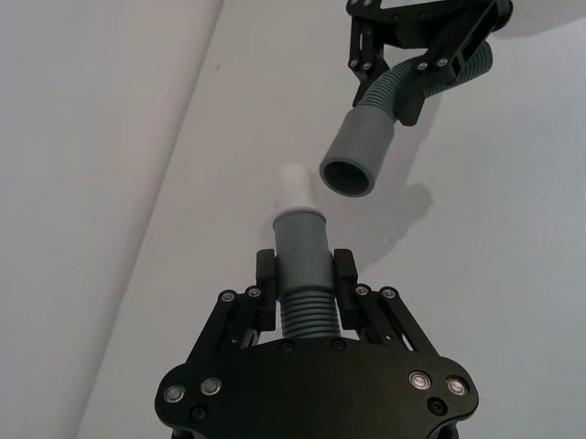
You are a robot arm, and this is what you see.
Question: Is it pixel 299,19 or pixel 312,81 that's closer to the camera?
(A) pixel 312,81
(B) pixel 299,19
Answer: A

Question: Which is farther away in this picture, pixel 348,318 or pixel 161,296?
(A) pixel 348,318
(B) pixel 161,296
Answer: B

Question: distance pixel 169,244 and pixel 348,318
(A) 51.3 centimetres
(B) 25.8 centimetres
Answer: B

